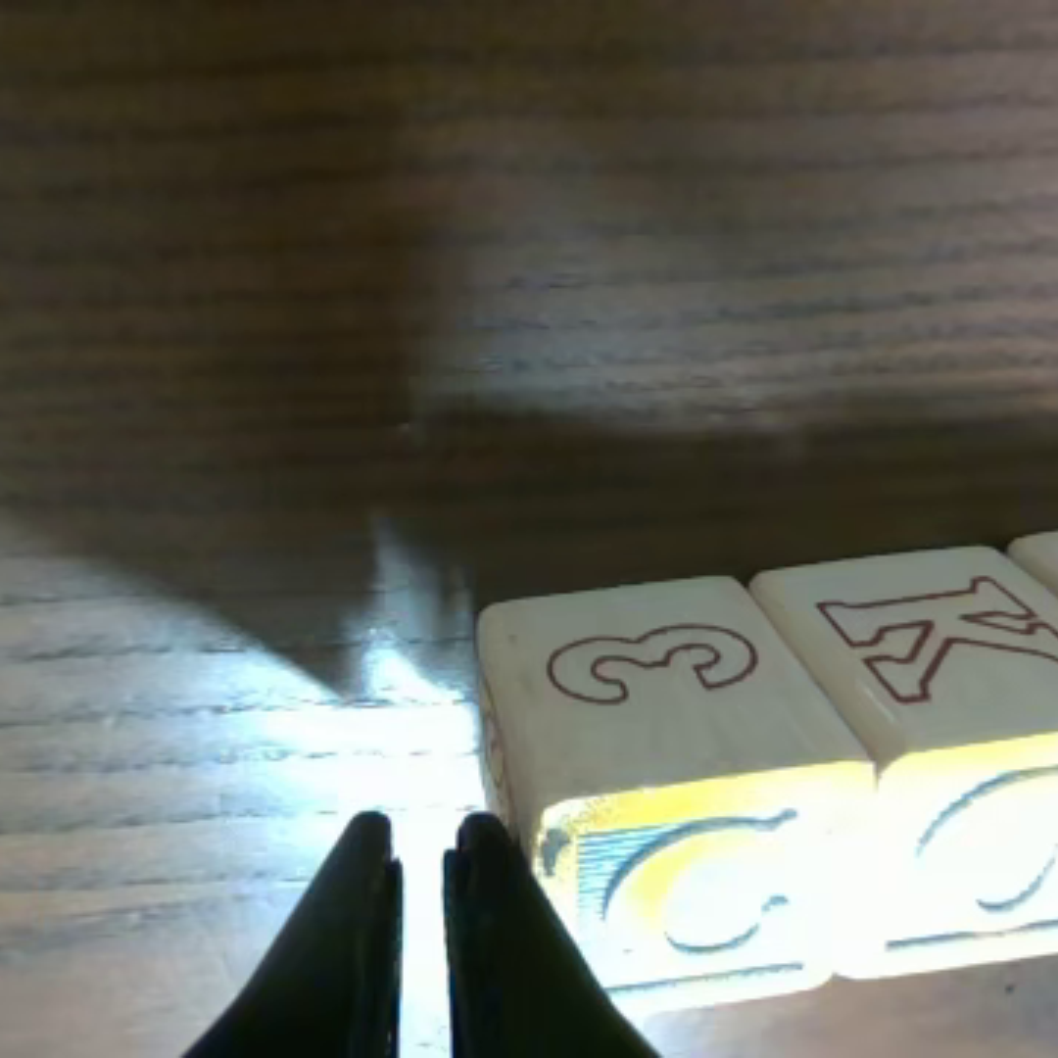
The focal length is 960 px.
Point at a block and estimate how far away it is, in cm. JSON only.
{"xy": [1033, 739], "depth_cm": 7.8}
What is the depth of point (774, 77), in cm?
8.0
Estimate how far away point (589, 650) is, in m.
0.09
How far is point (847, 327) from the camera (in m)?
0.09
